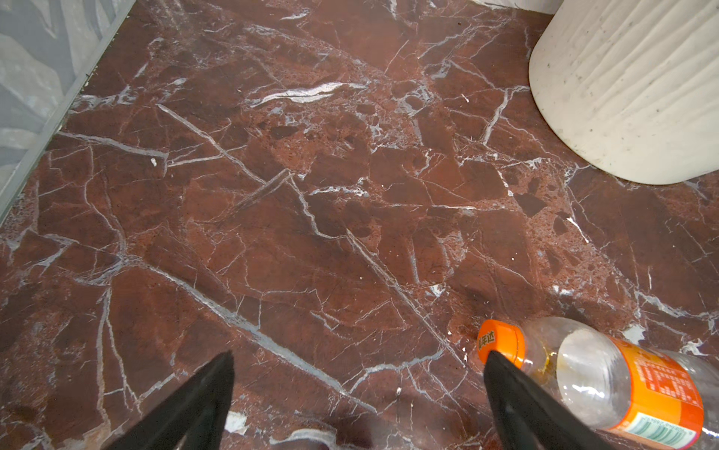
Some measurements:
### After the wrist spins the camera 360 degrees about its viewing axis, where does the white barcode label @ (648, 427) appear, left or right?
right

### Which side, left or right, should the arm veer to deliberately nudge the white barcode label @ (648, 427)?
right

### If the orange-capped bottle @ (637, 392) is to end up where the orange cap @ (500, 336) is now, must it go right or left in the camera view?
left

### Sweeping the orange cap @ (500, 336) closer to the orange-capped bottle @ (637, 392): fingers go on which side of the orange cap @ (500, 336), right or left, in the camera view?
left

